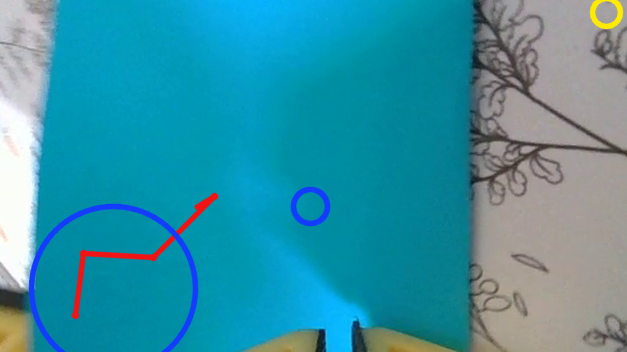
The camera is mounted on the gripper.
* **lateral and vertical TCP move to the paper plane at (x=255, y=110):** Left: 1.5cm, then up: 4.2cm.
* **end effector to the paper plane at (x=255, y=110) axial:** 1.7cm.
